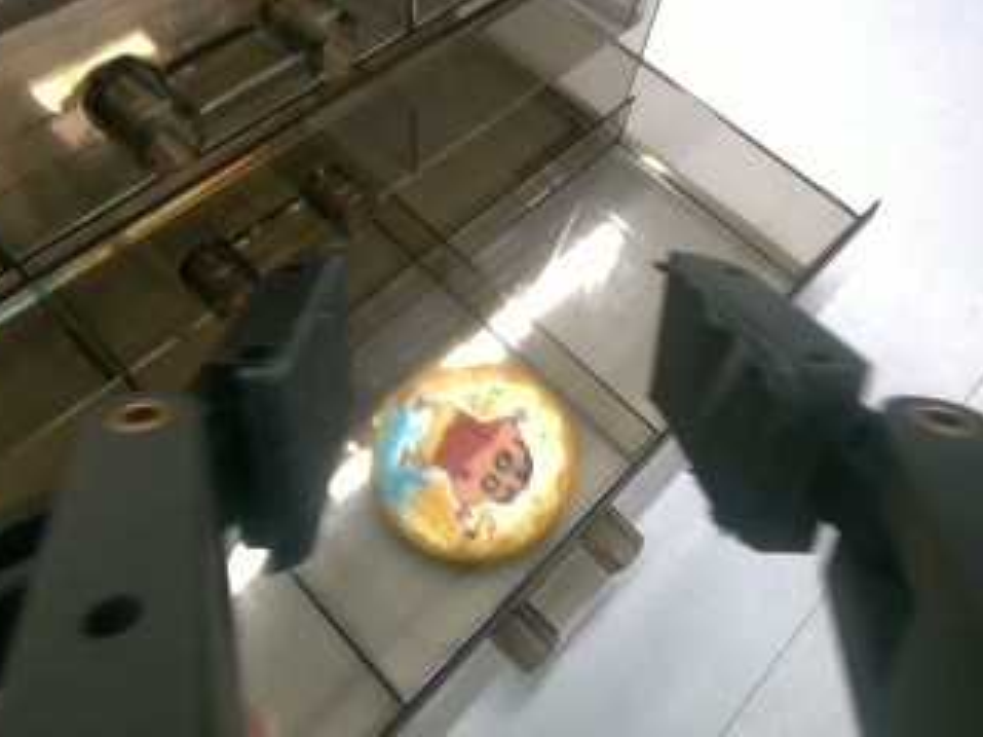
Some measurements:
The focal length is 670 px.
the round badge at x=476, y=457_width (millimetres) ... 44
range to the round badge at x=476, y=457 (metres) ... 0.148
